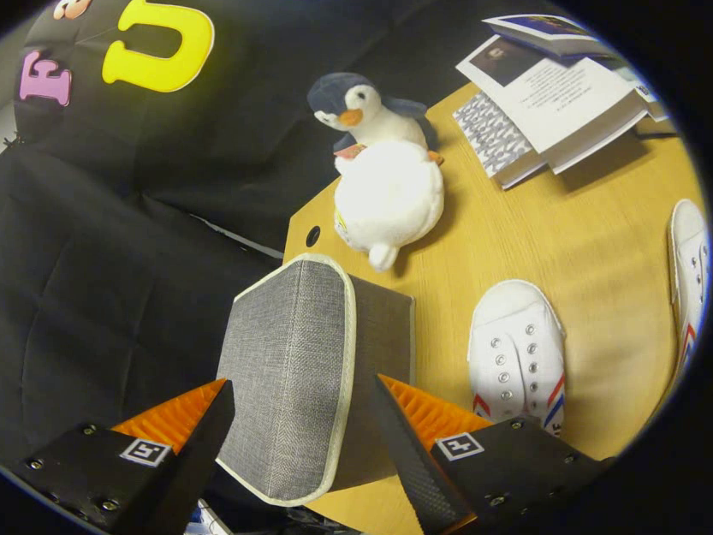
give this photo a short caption gripper over a cluttered wooden table
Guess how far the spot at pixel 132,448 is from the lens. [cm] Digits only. 4.9
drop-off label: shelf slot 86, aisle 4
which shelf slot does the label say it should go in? slot 86
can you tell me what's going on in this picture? a gripper with orange-lined fingers is reaching toward a grey fabric box on a wooden table that also holds plush toys, white sneakers and some books.
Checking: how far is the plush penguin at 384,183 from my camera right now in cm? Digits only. 32.5
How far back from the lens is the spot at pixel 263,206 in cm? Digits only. 89.8
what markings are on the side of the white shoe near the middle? it has red and blue stripes.
